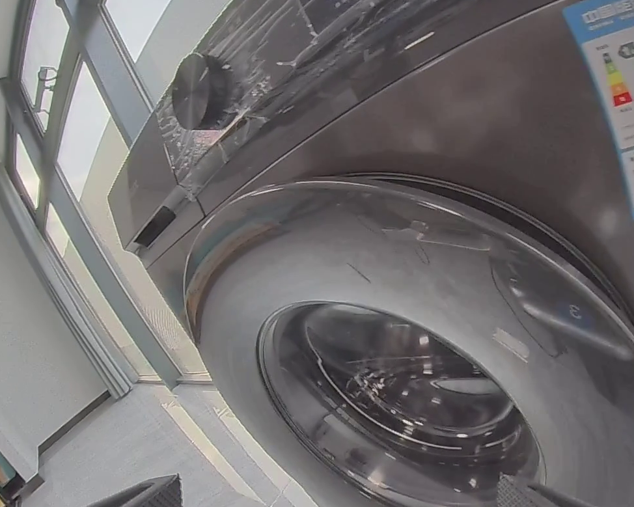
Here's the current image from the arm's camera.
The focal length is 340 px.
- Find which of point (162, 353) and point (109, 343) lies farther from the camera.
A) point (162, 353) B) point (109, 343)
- B
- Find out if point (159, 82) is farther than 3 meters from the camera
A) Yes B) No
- B
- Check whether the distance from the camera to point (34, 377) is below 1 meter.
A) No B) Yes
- A
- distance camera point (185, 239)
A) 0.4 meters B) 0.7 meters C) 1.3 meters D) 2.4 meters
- A
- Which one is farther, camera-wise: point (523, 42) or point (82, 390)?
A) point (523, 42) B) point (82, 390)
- B
